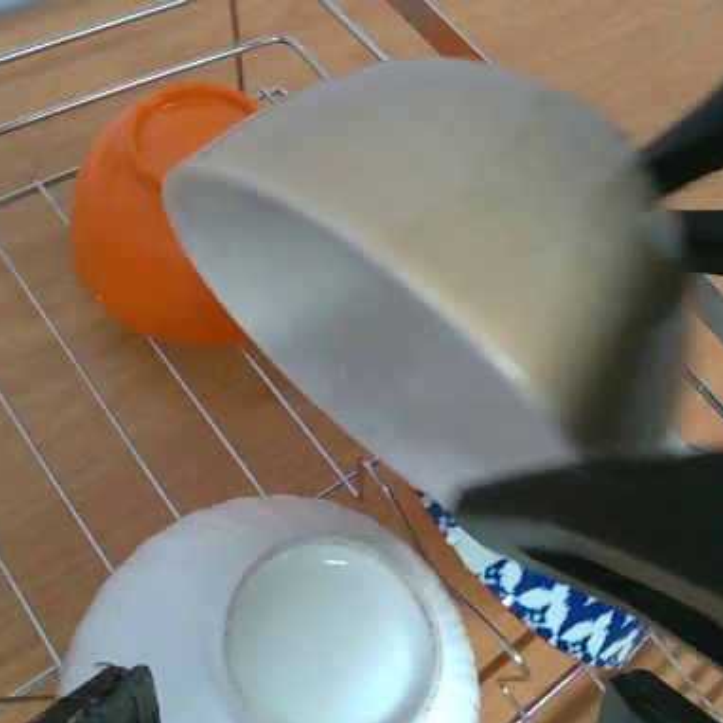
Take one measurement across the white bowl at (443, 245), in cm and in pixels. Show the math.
Actual size ≈ 7.4 cm
Edges: (330, 80), (576, 459)
Size in the image = √((576 − 330)² + (459 − 80)²) = 452 px
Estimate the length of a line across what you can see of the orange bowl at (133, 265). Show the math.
Actual size ≈ 9.6 cm
Edges: (154, 335), (168, 87)
Size in the image = √((168 − 154)² + (335 − 87)²) = 248 px
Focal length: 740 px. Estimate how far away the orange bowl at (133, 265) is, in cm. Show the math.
Distance from the camera = focal length × actual size / size in the image = 740 × 9.6 / 248 = 28.6 cm
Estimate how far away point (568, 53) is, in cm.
45.3
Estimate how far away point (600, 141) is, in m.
0.13
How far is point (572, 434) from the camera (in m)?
0.11
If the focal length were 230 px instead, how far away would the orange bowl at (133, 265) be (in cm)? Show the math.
Distance from the camera = focal length × actual size / size in the image = 230 × 9.6 / 248 = 8.9 cm
